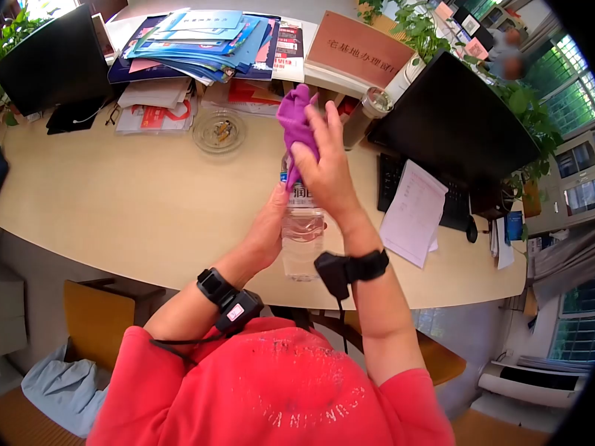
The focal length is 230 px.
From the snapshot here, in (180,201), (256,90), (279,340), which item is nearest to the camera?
(279,340)

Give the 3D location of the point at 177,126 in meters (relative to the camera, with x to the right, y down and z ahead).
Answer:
(-0.301, -0.248, 0.490)

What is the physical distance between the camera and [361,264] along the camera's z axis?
0.929 ft

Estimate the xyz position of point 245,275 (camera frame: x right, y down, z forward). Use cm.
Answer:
(-6.9, 7.1, 29.8)

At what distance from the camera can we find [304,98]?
28.1 cm

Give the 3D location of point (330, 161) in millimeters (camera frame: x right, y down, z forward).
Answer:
(39, -72, 261)

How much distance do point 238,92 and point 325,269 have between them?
1.736 ft

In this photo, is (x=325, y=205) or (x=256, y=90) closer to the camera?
(x=325, y=205)

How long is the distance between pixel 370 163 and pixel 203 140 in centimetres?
45.6

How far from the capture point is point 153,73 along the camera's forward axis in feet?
1.155

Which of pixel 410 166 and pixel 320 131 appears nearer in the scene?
pixel 320 131

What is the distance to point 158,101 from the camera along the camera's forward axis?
0.435 m

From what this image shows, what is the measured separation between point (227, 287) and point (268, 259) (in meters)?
0.069

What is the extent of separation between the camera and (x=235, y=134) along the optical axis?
523 mm

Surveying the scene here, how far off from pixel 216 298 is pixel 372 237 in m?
0.215

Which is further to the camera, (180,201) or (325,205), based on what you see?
(180,201)

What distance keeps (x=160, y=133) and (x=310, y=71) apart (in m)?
0.393

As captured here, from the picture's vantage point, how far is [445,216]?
2.073 ft

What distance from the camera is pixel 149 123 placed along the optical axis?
46.8cm

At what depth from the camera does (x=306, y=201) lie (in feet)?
0.977

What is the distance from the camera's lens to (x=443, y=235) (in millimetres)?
634

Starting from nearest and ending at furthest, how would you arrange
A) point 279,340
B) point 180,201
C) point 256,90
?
point 279,340
point 180,201
point 256,90

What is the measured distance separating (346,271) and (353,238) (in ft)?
0.154
